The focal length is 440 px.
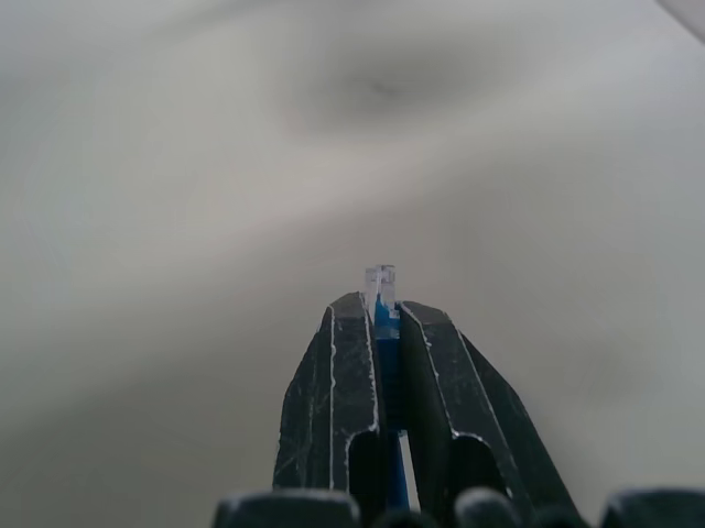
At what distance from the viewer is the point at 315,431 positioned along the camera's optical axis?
0.058m

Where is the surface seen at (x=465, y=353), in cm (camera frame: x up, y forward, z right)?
(-1.5, 7.0, 1.9)

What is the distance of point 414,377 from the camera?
0.240ft

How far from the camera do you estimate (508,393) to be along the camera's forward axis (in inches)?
2.58

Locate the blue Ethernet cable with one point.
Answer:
[381, 312]

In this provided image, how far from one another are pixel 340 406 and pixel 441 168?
11.4cm

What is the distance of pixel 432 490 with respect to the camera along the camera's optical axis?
0.064 metres

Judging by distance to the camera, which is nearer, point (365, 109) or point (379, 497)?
point (379, 497)

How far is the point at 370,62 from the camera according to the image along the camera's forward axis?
18.1 cm

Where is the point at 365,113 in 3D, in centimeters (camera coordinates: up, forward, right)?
(5.9, 16.9, 0.7)

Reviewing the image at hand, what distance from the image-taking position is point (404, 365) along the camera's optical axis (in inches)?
3.15

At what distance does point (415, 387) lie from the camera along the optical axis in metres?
0.072

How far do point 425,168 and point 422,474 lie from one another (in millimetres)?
111

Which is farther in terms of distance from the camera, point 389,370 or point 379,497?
point 389,370

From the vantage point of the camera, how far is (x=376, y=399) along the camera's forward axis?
2.41 inches

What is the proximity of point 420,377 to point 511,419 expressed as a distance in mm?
15

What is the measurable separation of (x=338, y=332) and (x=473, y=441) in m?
0.027
